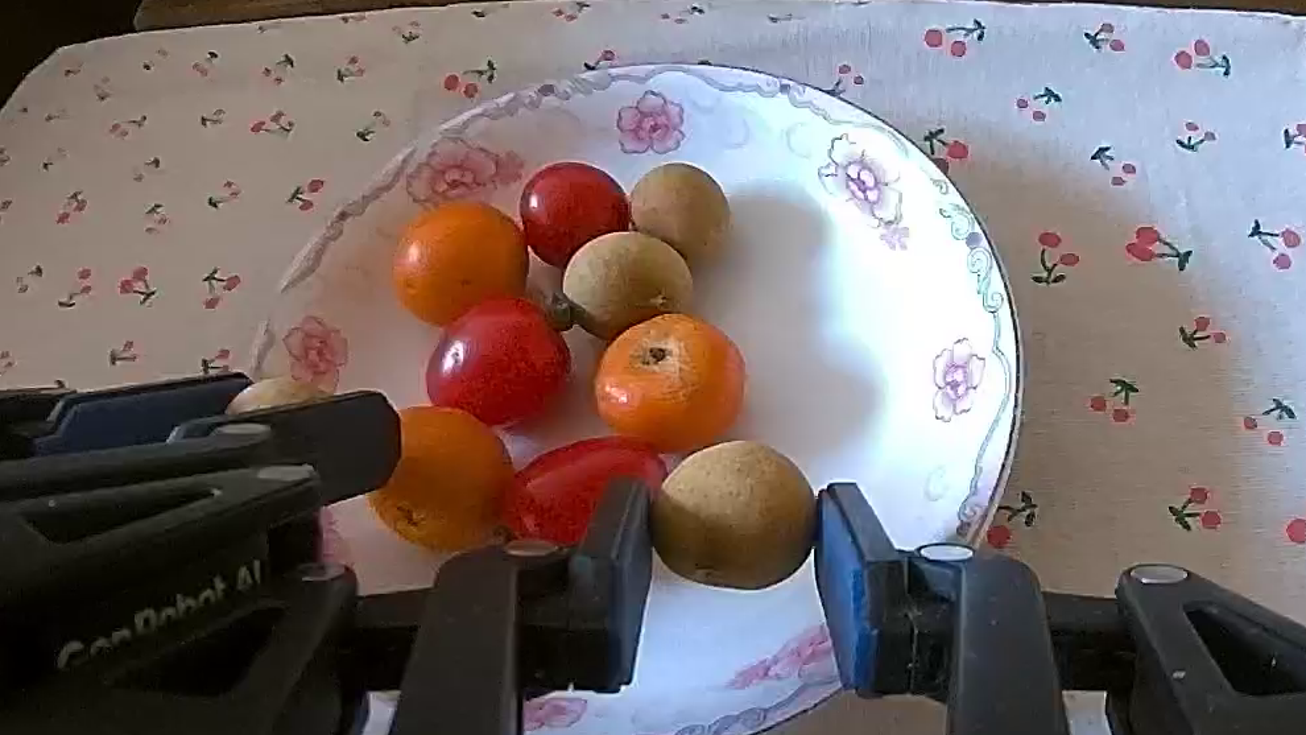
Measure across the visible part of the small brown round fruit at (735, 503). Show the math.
Actual size ≈ 2.2 cm
Endpoints: (725, 585), (743, 441)
Size in the image = √((743 − 725)² + (585 − 441)²) = 145 px
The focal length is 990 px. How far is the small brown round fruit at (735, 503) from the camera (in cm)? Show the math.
Distance = focal length × actual size / size in the image = 990 × 2.2 / 145 = 15.0 cm
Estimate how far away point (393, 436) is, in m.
0.18
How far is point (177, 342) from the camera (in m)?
0.28
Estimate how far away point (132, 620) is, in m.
0.08
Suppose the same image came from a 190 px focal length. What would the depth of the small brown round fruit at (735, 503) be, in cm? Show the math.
Distance = focal length × actual size / size in the image = 190 × 2.2 / 145 = 2.9 cm
